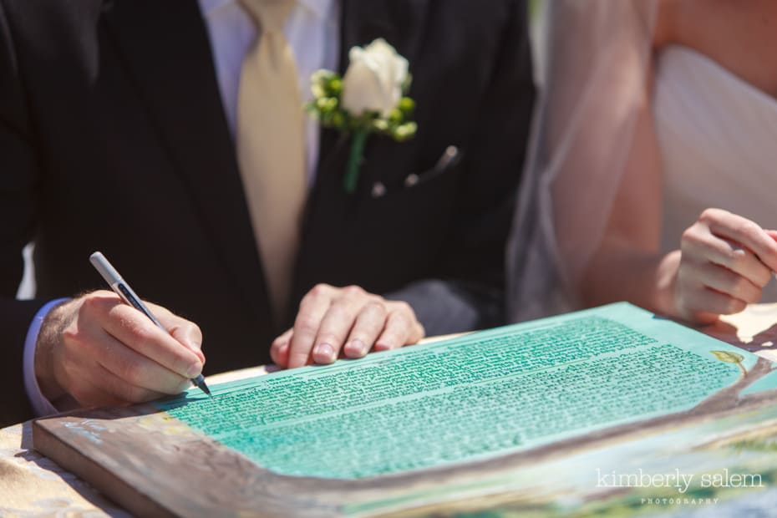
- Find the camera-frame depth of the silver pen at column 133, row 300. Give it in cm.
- around 83.5 cm
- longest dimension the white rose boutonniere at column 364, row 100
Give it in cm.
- around 13.3 cm
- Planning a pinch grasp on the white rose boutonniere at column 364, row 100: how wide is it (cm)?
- around 8.9 cm
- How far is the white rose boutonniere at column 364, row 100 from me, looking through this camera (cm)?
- around 118.8 cm
